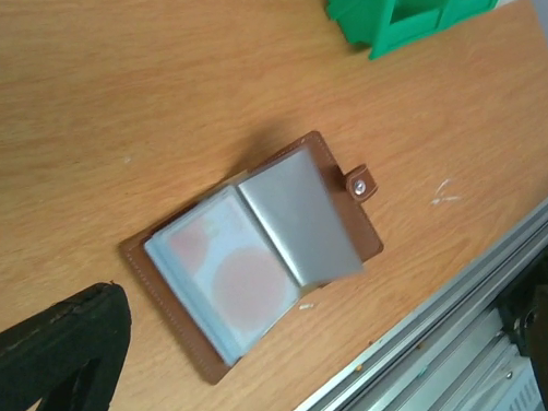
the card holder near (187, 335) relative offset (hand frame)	left by 8.7 cm, then down by 14.0 cm, then forward by 11.5 cm
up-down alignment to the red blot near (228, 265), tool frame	down by 11.3 cm
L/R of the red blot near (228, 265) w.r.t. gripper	left
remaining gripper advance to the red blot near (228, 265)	14.8 cm
